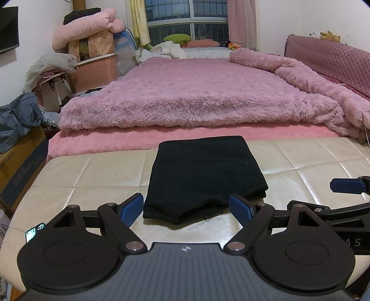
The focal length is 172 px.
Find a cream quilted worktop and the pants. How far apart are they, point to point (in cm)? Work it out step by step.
Cream quilted worktop: at (92, 171), depth ≈ 44.6 cm
Pants: at (203, 176), depth ≈ 35.6 cm
Offset in the image plane ≈ 30.7 cm
Depth offset = 44.6 - 35.6 = 9.0 cm
Straight-line distance = √(offset in the image plane² + depth offset²) = √(30.7² + 9.0²) = 32.0 cm
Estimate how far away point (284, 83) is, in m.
0.929
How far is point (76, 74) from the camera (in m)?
1.515
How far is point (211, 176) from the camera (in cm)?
35.5
